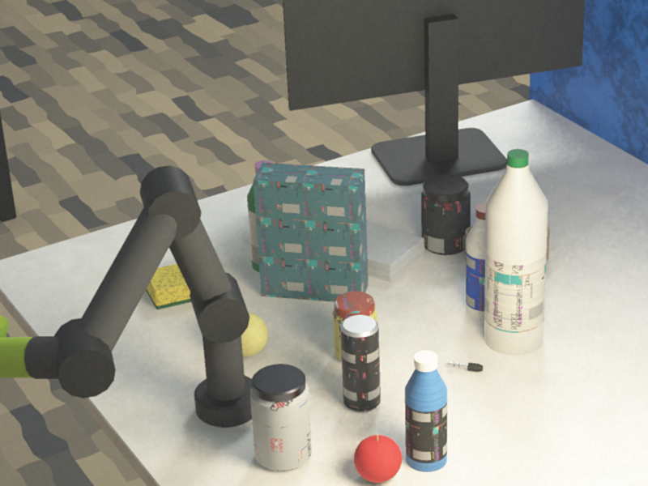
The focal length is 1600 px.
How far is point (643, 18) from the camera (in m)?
2.76
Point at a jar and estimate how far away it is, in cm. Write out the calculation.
Position in the image: (280, 417)
Edges: (277, 363), (283, 470)
Size in the image = sqrt((283 - 277)**2 + (470 - 363)**2) = 107 px
True size ~ 14.3 cm
Depth = focal length * true size / size in the image = 1600 * 14.3 / 107 = 213.8 cm
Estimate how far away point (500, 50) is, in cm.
284.7
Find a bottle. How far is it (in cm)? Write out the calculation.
Position in the image: (426, 415)
Edges: (405, 411), (446, 411)
Size in the image = 446 - 405 = 41 px
True size ~ 5.4 cm
Depth = focal length * true size / size in the image = 1600 * 5.4 / 41 = 210.7 cm
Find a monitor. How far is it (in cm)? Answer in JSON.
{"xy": [428, 59], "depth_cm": 279.1}
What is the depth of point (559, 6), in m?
2.84
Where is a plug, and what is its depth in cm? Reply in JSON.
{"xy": [469, 366], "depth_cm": 232.0}
